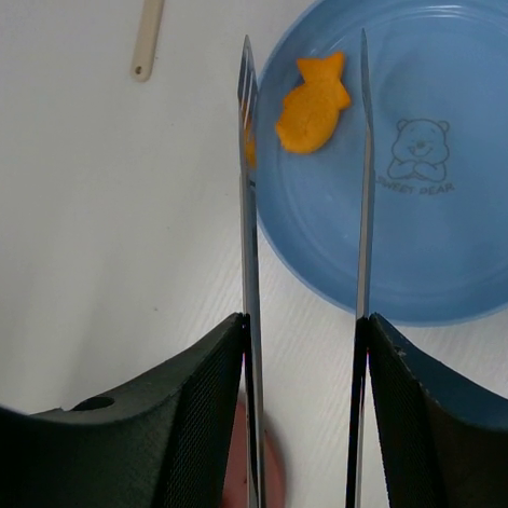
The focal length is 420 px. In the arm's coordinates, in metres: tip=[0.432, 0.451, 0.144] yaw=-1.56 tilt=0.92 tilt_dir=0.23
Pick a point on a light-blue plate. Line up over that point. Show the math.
Light-blue plate: pixel (500, 97)
Spot straight below the gripper: (357, 299)
Gap right in the image ≈ 0.081 m
Gap up in the image ≈ 0.114 m
Image right, in the arm's axes = (cos(yaw), sin(yaw)) = (cos(-1.56), sin(-1.56)) = (0.011, -1.000)
Image up, in the arm's axes = (-sin(yaw), cos(yaw)) = (1.000, 0.011)
Move = gap right × image right + gap up × image up = 0.081 × (0.011, -1.000) + 0.114 × (1.000, 0.011) = (0.115, -0.080) m
New position = tip + move = (0.432, 0.451) + (0.115, -0.080) = (0.547, 0.371) m
Distance to move = √(0.115² + (-0.080)²) = 0.140 m
Already lined up (within 0.02 m)? 0.140 ≥ 0.02, so no
